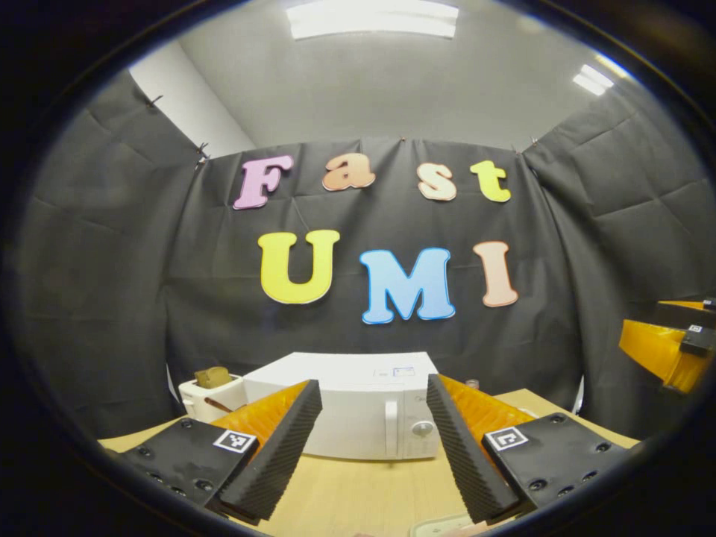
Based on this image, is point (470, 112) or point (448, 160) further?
point (470, 112)

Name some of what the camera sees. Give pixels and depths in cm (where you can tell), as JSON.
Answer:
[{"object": "wooden table", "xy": [372, 492]}, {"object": "white microwave oven", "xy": [358, 406], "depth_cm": 40.2}, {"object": "white toaster", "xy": [221, 394], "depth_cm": 52.2}]

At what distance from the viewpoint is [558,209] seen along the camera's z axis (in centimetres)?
86.9

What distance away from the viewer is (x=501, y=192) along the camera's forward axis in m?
1.066

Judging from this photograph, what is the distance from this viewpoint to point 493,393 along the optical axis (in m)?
0.736

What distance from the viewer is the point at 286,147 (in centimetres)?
126.0

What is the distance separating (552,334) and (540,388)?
0.286m

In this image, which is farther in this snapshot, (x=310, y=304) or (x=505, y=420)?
(x=310, y=304)

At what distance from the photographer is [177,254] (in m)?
0.930

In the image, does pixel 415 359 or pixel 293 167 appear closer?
pixel 415 359

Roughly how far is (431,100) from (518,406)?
2.810 metres

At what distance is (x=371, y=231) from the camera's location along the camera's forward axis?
102.4cm

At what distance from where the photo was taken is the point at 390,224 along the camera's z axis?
1028mm

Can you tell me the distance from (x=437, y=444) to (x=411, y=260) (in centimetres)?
77.6

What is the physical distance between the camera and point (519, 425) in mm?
59

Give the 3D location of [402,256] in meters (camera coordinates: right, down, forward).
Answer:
(0.185, -0.059, 0.976)

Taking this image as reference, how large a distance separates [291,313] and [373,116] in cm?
239.1

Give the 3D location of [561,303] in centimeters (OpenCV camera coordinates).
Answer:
(91.5, 17.9, 76.3)
